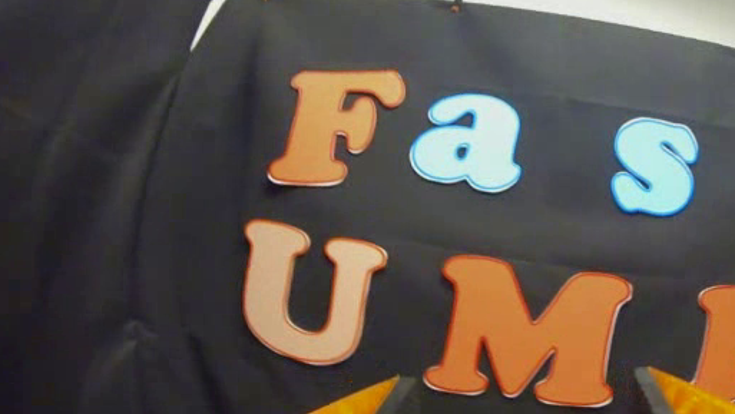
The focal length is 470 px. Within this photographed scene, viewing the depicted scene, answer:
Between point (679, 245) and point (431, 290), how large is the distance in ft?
1.521

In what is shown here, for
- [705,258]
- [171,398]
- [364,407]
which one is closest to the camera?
[364,407]

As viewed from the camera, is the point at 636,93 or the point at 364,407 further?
the point at 636,93

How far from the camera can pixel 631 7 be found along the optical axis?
5.643ft

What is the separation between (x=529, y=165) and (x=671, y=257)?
0.335 meters

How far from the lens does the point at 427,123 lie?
3.002ft

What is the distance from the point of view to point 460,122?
0.897 meters

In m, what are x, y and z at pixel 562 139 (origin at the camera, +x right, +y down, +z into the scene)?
(0.372, -0.147, 0.816)

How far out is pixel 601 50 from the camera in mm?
867

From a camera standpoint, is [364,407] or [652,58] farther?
[652,58]

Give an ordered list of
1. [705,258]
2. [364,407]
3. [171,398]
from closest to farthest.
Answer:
[364,407] < [705,258] < [171,398]

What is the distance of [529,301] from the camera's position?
0.747 meters

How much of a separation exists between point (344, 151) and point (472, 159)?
270mm

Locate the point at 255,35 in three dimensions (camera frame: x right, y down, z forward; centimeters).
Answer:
(-32.2, -49.1, 111.5)

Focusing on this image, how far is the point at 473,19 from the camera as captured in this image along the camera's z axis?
998 millimetres

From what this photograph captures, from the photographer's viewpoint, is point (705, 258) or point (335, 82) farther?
point (335, 82)

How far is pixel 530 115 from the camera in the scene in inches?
33.60

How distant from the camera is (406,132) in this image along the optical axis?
3.033 ft

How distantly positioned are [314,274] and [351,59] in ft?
1.822

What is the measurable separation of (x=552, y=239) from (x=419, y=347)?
332mm

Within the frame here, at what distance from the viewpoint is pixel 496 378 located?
0.750 meters

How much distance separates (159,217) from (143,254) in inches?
3.94

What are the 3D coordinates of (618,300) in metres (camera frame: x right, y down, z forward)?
(0.419, 0.194, 0.690)
